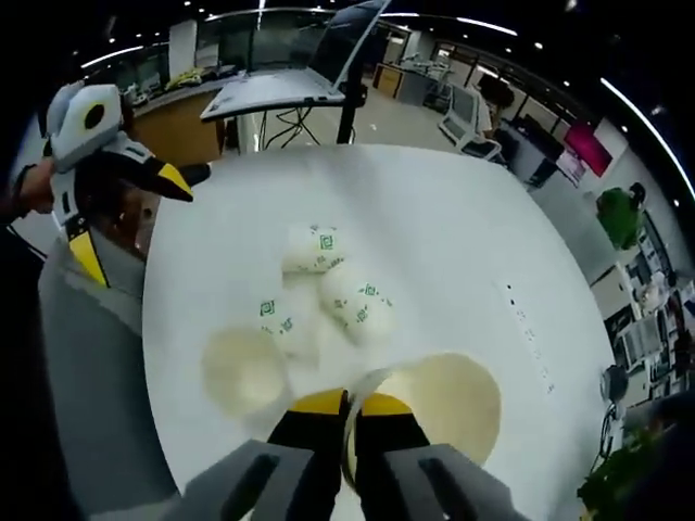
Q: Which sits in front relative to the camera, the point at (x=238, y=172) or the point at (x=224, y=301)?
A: The point at (x=224, y=301).
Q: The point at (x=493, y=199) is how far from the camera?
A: 0.555 meters.
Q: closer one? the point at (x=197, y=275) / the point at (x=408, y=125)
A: The point at (x=197, y=275).
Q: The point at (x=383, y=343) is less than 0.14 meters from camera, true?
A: No.
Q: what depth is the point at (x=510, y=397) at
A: 0.261 meters.
